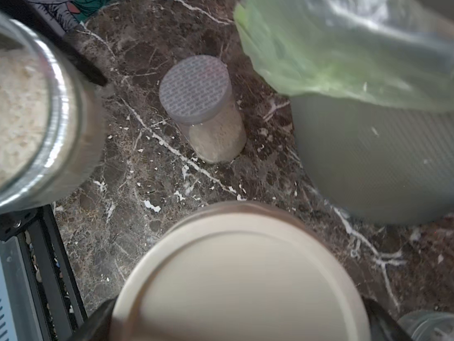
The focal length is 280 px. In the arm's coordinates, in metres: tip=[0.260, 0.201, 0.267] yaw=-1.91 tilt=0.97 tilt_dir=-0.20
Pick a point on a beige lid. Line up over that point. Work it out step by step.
Beige lid: pixel (236, 302)
Spot straight below the gripper: (237, 312)
Error right in the image ~ 0.002 m
Error up in the image ~ 0.002 m
Image right, in the arm's axes = (cos(yaw), sin(yaw)) = (cos(-1.91), sin(-1.91)) = (-0.333, -0.943)
Image up, in the arm's axes = (-sin(yaw), cos(yaw)) = (0.943, -0.333)
Move = error right * image right + error up * image up = 0.002 * (-0.333, -0.943) + 0.002 * (0.943, -0.333) = (0.001, -0.003) m
New position = tip + move = (0.260, 0.201) + (0.001, -0.003) = (0.261, 0.198) m
Distance to move = sqrt(0.001**2 + (-0.003)**2) = 0.003 m
Lined up before the move (within 0.02 m)? 0.003 < 0.02, so yes
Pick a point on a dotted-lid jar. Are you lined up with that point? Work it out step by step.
Dotted-lid jar: pixel (200, 100)
Spot straight below the gripper: (237, 312)
Error right in the image ~ -0.067 m
Error up in the image ~ 0.192 m
Image right, in the arm's axes = (cos(yaw), sin(yaw)) = (cos(-1.91), sin(-1.91)) = (-0.333, -0.943)
Image up, in the arm's axes = (-sin(yaw), cos(yaw)) = (0.943, -0.333)
Move = error right * image right + error up * image up = -0.067 * (-0.333, -0.943) + 0.192 * (0.943, -0.333) = (0.203, -0.001) m
New position = tip + move = (0.260, 0.201) + (0.203, -0.001) = (0.463, 0.200) m
Distance to move = sqrt(0.203**2 + (-0.001)**2) = 0.203 m
Lined up (within 0.02 m)? 0.203 >= 0.02, so no
